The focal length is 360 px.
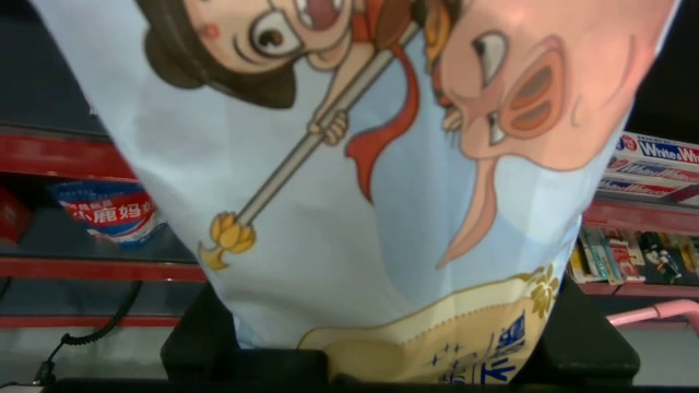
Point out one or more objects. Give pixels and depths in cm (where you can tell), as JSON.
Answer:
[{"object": "black coiled cable", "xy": [87, 338]}, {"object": "pale blue cartoon-printed pack", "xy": [362, 163]}, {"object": "shelf", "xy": [55, 153], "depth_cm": 34.2}]

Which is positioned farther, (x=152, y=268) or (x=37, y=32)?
(x=152, y=268)

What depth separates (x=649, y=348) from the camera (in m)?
1.321

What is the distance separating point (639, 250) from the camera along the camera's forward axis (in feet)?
3.425

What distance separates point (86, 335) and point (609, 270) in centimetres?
142.1

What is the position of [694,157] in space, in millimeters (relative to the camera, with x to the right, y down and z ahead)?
(432, -47, 439)

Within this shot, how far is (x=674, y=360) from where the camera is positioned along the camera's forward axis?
1323 millimetres

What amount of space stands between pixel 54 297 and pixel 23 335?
0.408 ft

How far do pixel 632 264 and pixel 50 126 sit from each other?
1310mm

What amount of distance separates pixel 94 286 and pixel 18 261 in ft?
1.199

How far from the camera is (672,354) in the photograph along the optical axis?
1.334 metres

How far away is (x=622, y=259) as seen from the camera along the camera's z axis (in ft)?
3.271

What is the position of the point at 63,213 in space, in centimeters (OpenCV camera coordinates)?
(-53.9, 3.4, 69.1)

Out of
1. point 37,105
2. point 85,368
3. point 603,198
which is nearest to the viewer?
point 37,105

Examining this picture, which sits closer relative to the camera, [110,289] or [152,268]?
[152,268]

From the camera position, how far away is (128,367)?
3.224 feet

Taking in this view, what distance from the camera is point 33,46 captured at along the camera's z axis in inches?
14.59

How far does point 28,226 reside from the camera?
2.179 ft
